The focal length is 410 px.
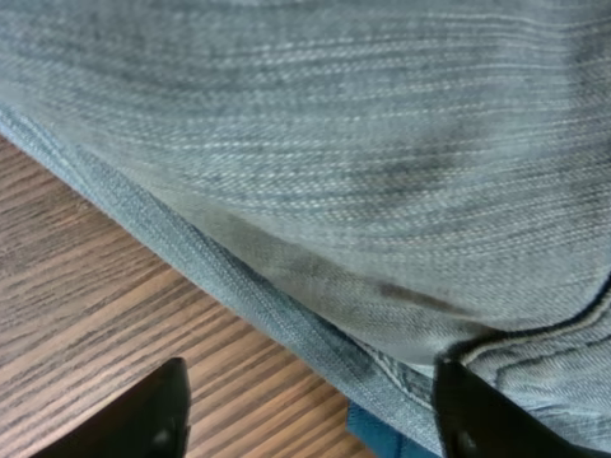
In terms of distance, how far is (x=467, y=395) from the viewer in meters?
0.07

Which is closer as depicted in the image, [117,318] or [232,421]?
[117,318]

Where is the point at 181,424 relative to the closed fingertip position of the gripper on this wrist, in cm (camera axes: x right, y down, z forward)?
(-3.0, 0.8, -0.4)

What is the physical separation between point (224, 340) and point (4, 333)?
0.06 m

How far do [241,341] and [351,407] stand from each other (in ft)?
0.15

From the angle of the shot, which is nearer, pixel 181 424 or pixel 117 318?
pixel 181 424

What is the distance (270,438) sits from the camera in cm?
15.1

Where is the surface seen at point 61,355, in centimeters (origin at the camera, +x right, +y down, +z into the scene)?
(-7.1, 3.7, 12.2)

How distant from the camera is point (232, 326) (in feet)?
0.44

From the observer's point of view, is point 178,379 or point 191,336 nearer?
point 178,379

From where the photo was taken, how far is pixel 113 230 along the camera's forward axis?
0.381 ft

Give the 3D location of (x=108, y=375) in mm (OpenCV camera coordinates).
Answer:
(-60, 45, 128)

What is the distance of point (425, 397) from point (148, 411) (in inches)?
3.19

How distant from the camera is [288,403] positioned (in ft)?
0.49

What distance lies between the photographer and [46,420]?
0.415ft

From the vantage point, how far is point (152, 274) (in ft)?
0.40

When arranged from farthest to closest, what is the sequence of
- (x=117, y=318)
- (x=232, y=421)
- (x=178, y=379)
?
(x=232, y=421) → (x=117, y=318) → (x=178, y=379)

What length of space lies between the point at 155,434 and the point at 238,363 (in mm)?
63

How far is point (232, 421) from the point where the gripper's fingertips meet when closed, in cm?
6.6

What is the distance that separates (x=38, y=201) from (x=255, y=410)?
0.311 ft

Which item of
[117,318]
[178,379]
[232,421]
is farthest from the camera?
[232,421]

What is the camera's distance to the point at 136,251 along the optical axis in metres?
0.12

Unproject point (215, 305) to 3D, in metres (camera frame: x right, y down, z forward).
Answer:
(-0.028, 0.024, 0.130)

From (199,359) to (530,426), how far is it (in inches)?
3.95

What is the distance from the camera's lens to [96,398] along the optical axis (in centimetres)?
12.9
